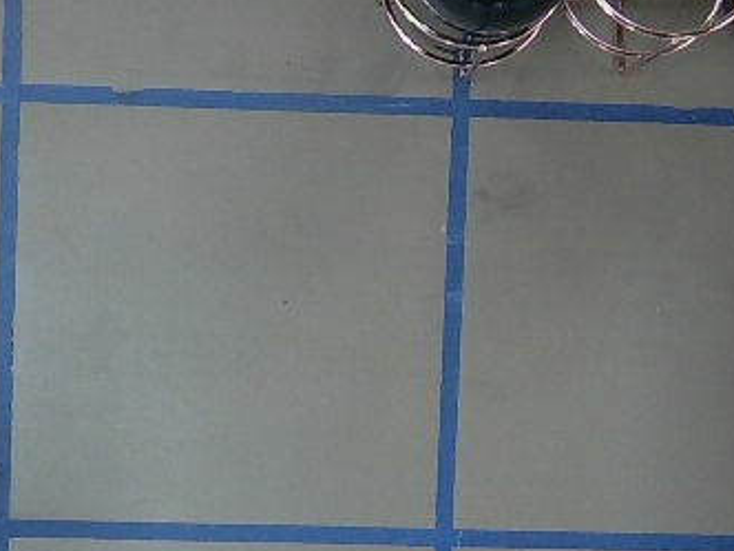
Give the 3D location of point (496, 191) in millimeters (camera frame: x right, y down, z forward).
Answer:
(71, -46, 557)

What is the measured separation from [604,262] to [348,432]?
170 millimetres

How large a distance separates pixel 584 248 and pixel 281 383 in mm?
182

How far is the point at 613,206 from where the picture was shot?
0.556m

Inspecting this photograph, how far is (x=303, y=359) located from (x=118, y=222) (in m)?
0.125

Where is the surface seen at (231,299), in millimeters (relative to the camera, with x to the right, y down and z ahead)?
(-74, 13, 564)

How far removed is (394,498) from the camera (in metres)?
0.567

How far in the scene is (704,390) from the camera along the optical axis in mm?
560

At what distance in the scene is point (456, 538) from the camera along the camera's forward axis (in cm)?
56.8

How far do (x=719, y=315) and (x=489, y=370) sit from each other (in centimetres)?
13.1

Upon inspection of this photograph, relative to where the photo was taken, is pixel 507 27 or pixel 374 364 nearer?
pixel 507 27

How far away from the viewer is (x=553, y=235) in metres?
0.557

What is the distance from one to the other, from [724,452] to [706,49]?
223mm

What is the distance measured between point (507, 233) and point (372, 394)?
11.6 centimetres

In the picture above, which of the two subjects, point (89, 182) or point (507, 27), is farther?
point (89, 182)

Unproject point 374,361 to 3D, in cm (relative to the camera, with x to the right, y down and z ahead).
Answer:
(0.4, 4.7, 56.4)

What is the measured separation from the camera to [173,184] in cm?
56.1

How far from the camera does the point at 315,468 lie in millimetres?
568

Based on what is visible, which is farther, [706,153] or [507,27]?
[706,153]

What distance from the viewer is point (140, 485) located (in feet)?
1.873

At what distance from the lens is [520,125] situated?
1.820ft
